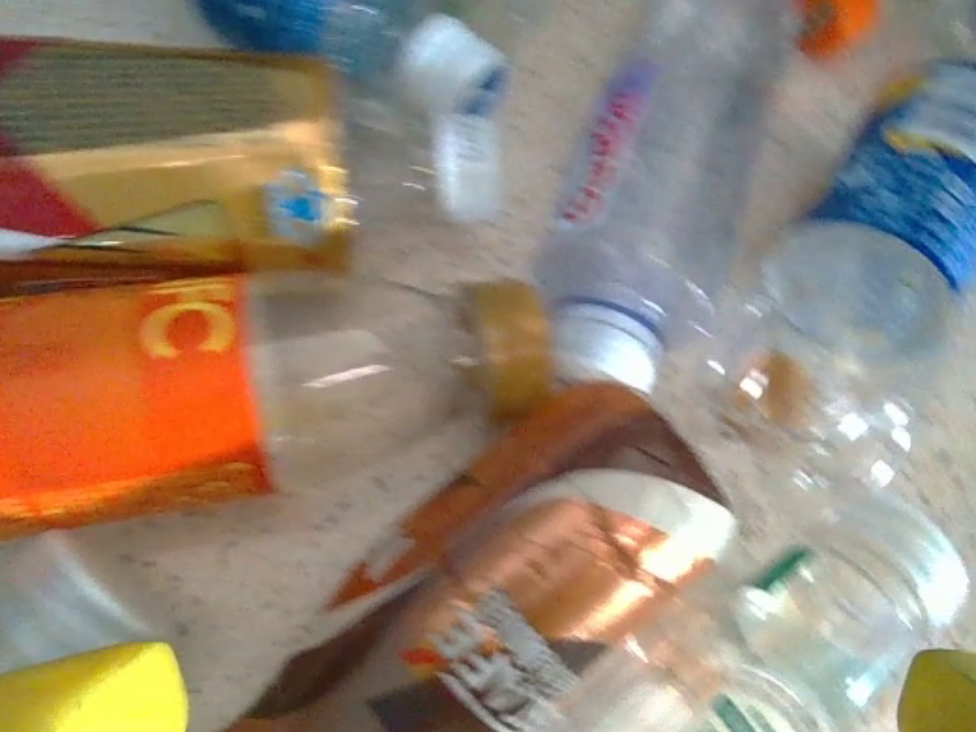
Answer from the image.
**Question:** Along the tool's pointing axis, how far past the tip is the orange-labelled bottle located at (102,420), in centimetres?
**Answer:** 7.1 centimetres more.

**Question:** distance left right from fingers to the orange-labelled bottle located at (102,420), in centimetres?
**Answer:** 9.6 centimetres left to line up with the orange-labelled bottle located at (102,420).

**Question:** Distance the end effector must still advance to draw even with the brown-labelled bottle located at (514,624), in centimetres?
**Answer:** Approx. 5.1 centimetres.

**Question:** how much do we shift the wrist sideways to center the fingers on the brown-labelled bottle located at (514,624)
Give it in centimetres.
**Answer:** From here, 0.6 centimetres left.

